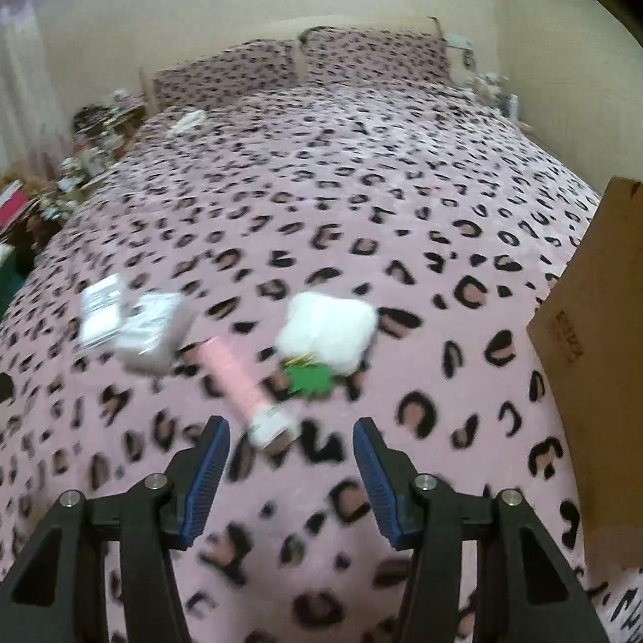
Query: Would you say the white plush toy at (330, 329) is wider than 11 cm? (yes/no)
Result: No.
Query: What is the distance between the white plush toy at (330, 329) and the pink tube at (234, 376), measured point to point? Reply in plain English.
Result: The pink tube at (234, 376) lies at a distance from the white plush toy at (330, 329) of about 7.9 cm.
